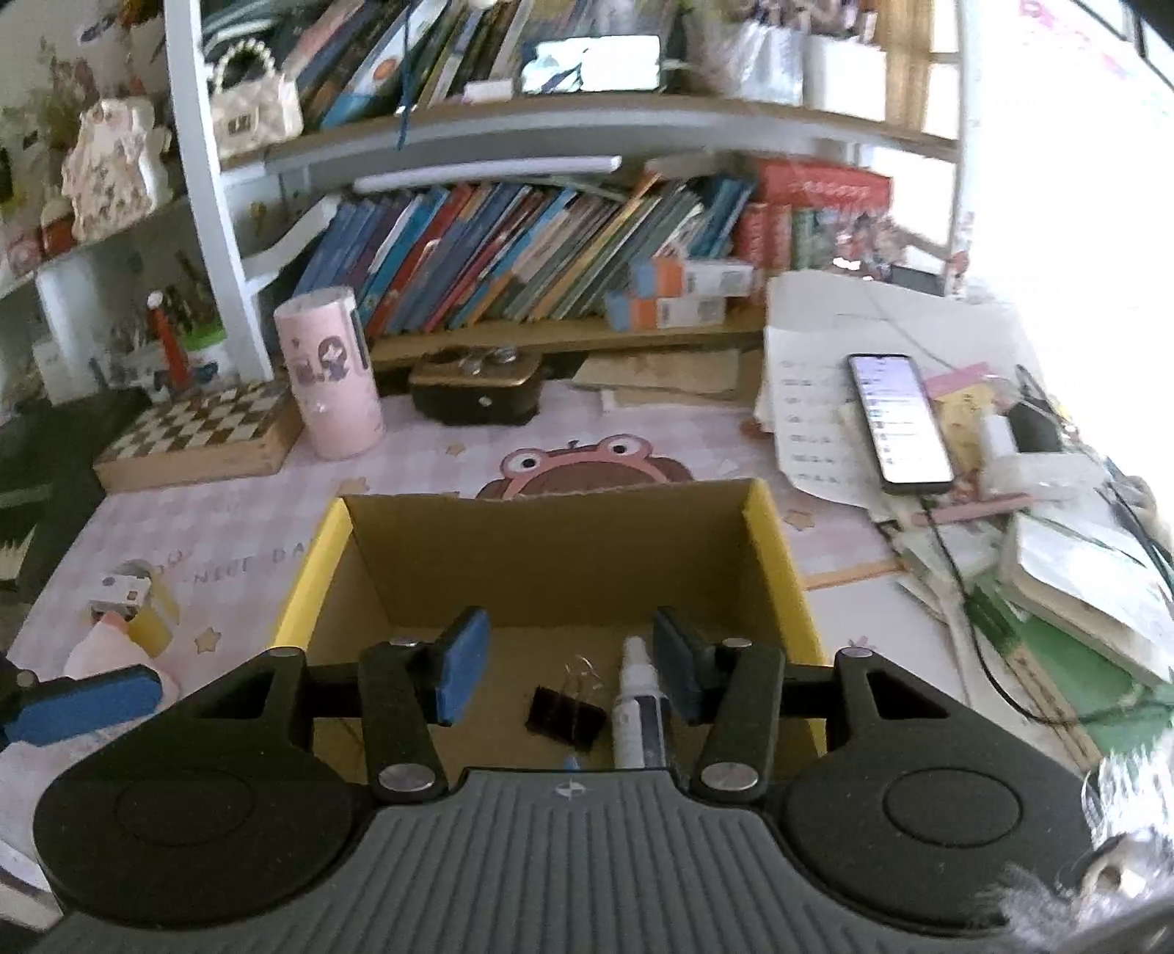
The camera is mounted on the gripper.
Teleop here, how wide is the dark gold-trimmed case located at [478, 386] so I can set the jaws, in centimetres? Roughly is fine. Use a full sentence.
The true width of the dark gold-trimmed case located at [478, 386] is 8 centimetres.
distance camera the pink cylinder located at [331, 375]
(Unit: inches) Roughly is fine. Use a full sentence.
The estimated depth of the pink cylinder located at [331, 375] from the camera is 19 inches.
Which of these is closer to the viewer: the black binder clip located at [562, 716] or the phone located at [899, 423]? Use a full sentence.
The nearer to the camera, of the black binder clip located at [562, 716] and the phone located at [899, 423], is the black binder clip.
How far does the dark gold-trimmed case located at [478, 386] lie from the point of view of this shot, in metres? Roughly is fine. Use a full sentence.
The dark gold-trimmed case located at [478, 386] appears at a camera distance of 0.55 metres.
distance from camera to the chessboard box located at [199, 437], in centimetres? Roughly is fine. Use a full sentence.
In camera coordinates, the chessboard box located at [199, 437] has a depth of 53 centimetres.
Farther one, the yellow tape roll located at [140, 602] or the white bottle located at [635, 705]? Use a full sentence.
Of the two, the yellow tape roll located at [140, 602] and the white bottle located at [635, 705], the farther is the yellow tape roll.
